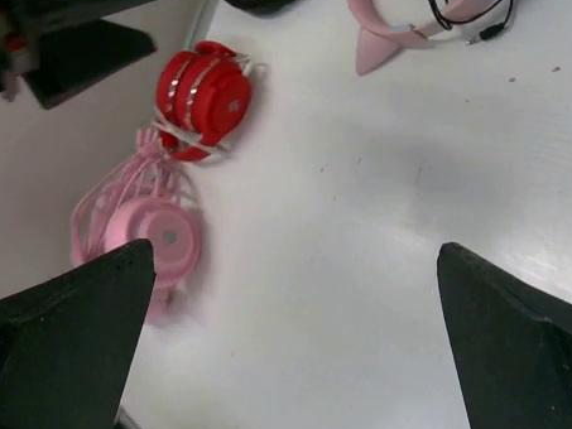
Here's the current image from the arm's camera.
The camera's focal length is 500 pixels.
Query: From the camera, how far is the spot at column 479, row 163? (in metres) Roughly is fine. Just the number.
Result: 0.39
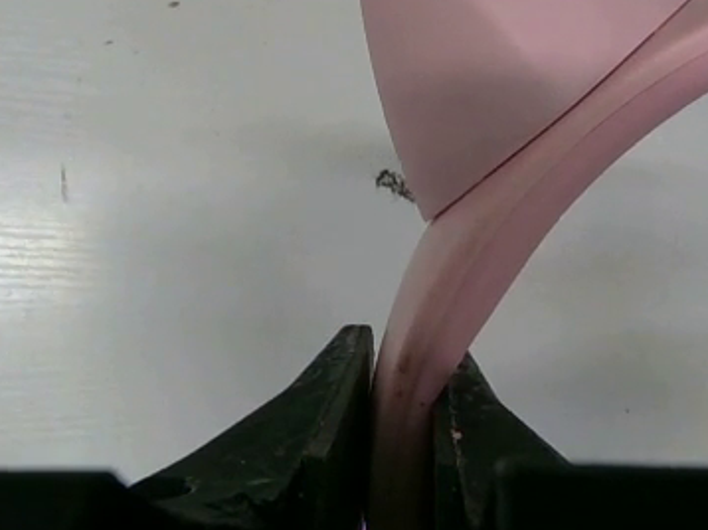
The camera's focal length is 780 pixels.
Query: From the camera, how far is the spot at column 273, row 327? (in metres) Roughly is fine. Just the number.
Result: 0.43
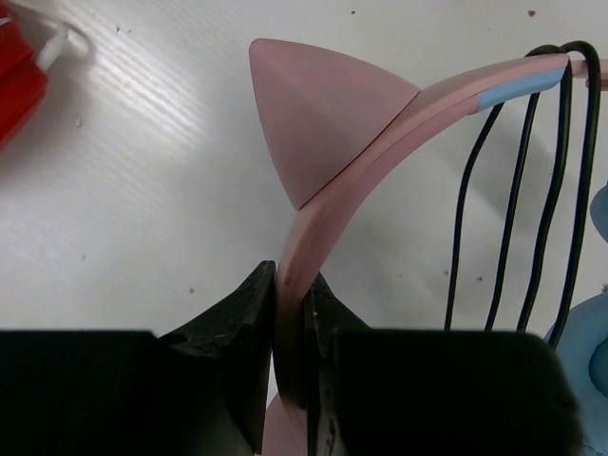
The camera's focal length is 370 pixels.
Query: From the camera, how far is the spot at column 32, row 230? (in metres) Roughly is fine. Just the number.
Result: 0.22
